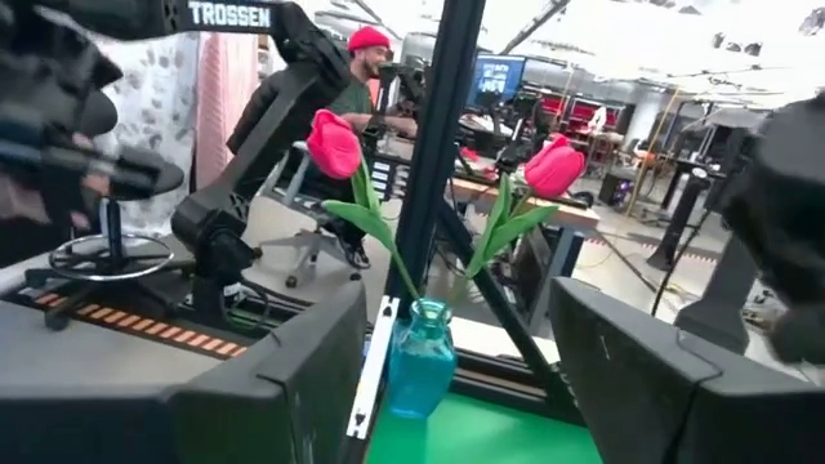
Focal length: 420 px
In the eye-in-hand camera, the up/down gap between the gripper's aim and the small blue vase is 22 cm down.
For the fingertips to be even with the small blue vase, the arm must advance 27 cm.
